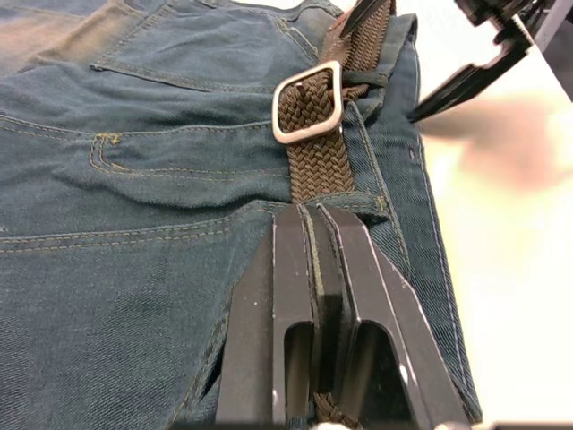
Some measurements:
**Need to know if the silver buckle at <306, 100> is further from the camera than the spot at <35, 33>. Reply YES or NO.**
NO

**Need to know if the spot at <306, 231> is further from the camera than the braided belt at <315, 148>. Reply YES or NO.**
NO

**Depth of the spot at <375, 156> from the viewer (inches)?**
8.4in

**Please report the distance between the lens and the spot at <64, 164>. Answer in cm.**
22.2cm

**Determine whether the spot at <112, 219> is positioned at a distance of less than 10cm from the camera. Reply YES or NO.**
NO

